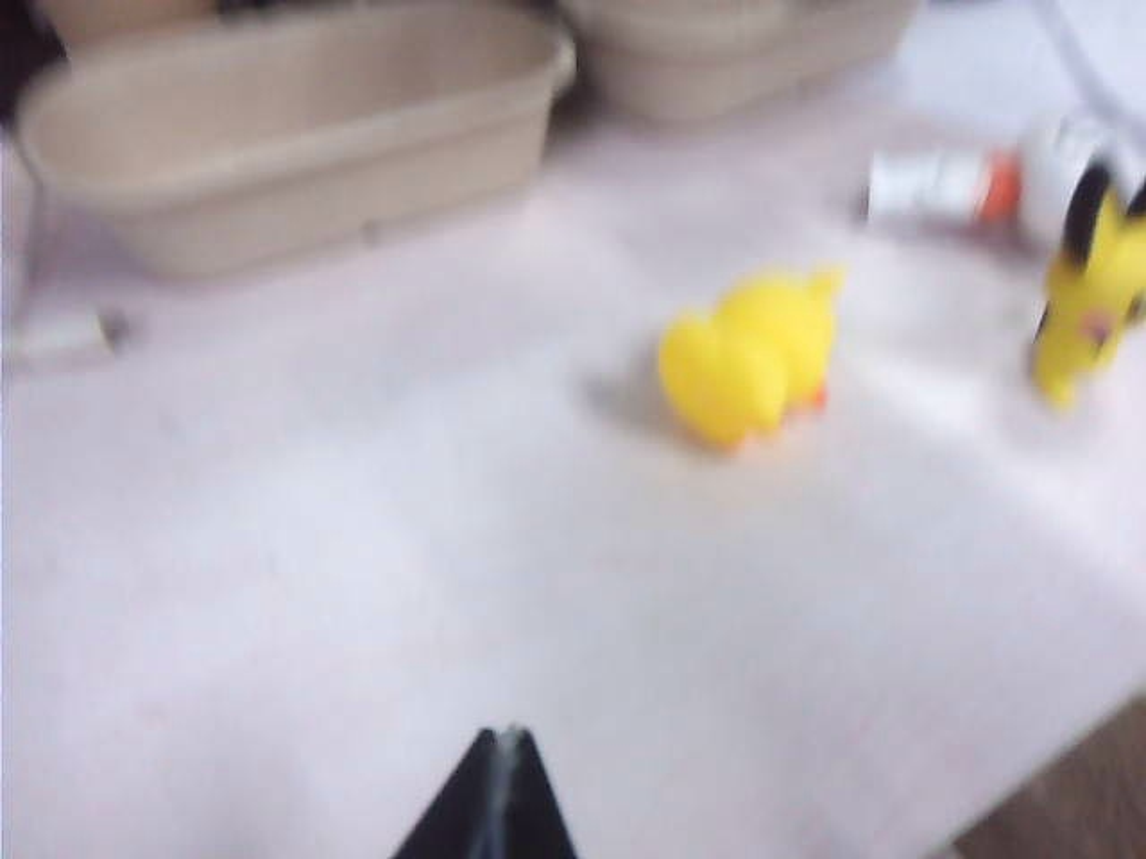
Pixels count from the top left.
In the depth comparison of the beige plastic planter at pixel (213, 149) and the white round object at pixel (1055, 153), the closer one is the white round object.
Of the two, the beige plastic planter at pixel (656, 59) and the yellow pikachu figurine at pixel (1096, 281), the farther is the beige plastic planter.
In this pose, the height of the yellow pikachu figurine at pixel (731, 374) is 3.7 cm.
